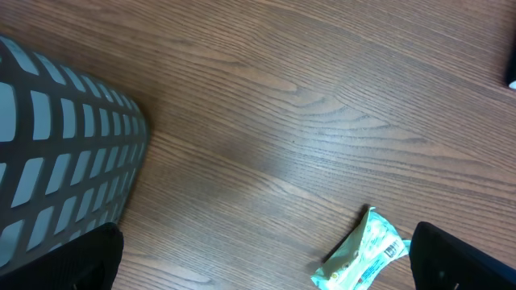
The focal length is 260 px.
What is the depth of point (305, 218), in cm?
35.1
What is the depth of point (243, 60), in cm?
33.9
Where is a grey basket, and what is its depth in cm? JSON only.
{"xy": [74, 129], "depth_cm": 16.3}
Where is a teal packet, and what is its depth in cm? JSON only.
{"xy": [373, 246], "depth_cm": 32.4}
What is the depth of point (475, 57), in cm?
34.0
